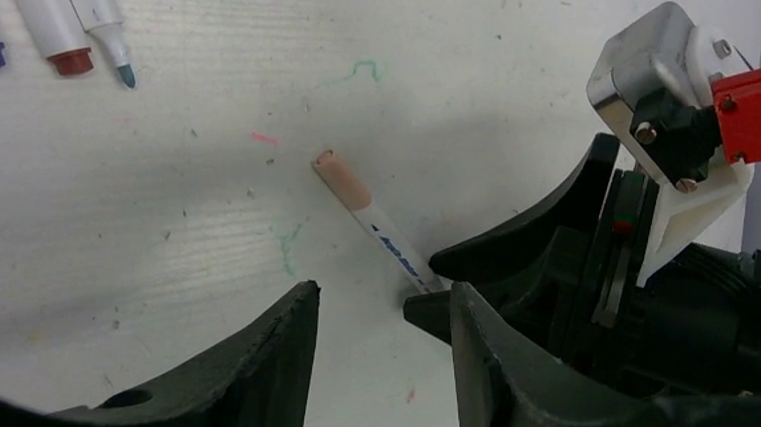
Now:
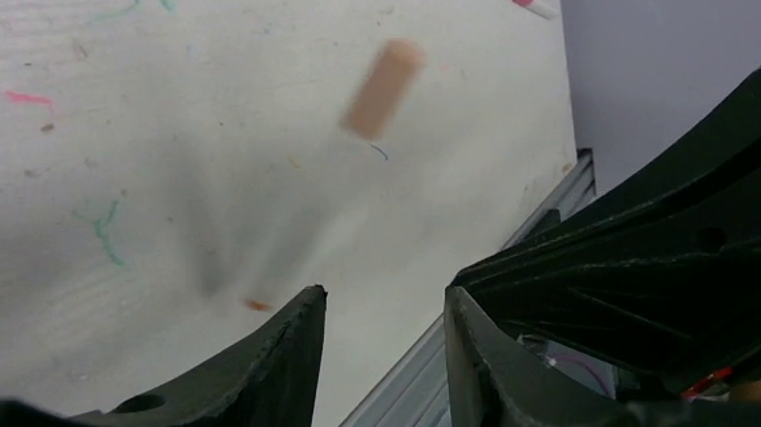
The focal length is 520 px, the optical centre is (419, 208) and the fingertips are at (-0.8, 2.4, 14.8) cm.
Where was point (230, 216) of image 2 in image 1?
[380, 253]
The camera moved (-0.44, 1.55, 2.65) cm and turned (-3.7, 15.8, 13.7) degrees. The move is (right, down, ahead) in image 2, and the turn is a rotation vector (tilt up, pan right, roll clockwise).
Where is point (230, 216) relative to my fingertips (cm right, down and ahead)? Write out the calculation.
In image 1: (380, 253)
Lens distortion: small
Corrected for the turn = (380, 253) rotated by (3.7, -15.8, -13.7) degrees = (239, 247)
Parallax in y = 247 - 216 = 31 px
Pixels from centre = 247 - 208 = 39 px
Depth = (focal length · move down - pixels from centre · move ahead) / parallax = (520 · 1.55 - 39 · 2.65) / 31 = (806 - 103.35) / 31 = 702.65 / 31 = 22.7 cm
Right of the camera = (x - centre x) · depth / focal length = (230 - 419) · 22.7 / 520 = -8.3 cm
Down from the camera = (y - centre y) · depth / focal length = (216 - 208) · 22.7 / 520 = 0.3 cm
Offset = (right, down, depth) - fingertips = (-8.3, 0.3, 22.7) - (-0.8, 2.4, 14.8) = (-7.5, -2.1, 7.9) cm
Between the fingers? no
